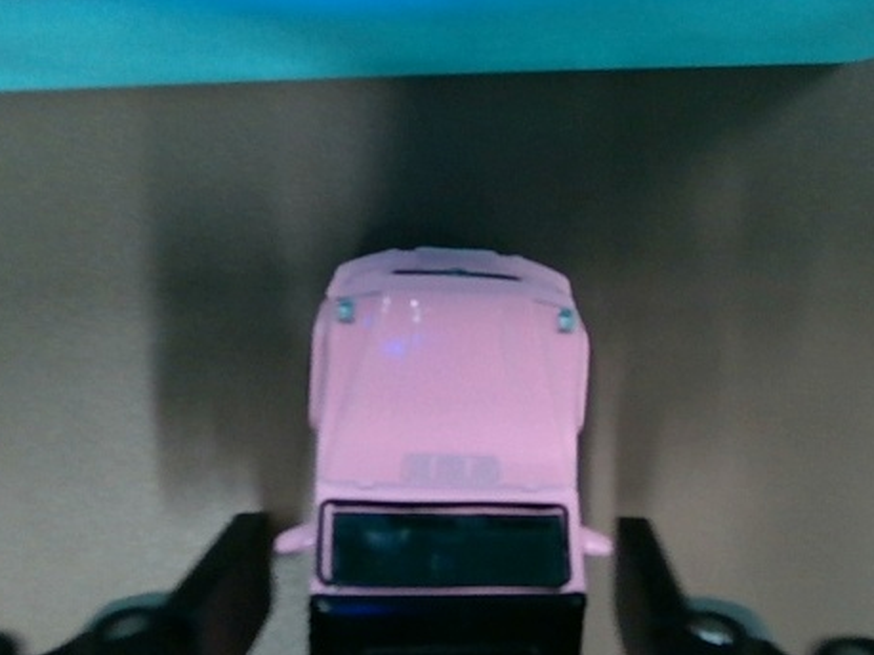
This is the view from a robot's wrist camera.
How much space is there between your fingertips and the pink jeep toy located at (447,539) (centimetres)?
4.6

